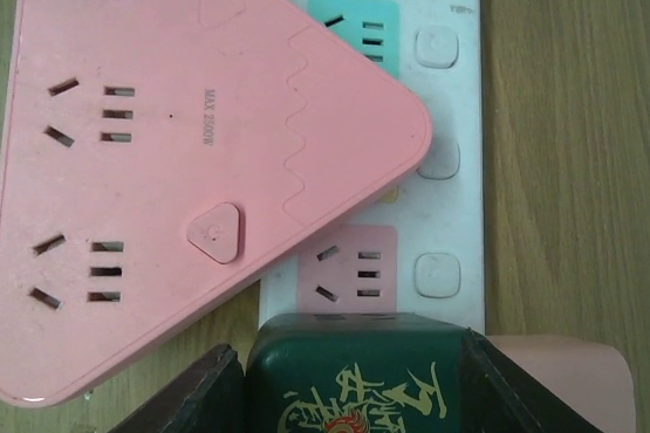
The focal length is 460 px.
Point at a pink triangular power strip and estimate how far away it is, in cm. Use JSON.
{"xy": [195, 126], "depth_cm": 12.4}
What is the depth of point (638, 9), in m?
0.22
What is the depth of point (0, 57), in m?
0.18
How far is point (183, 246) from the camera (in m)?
0.12
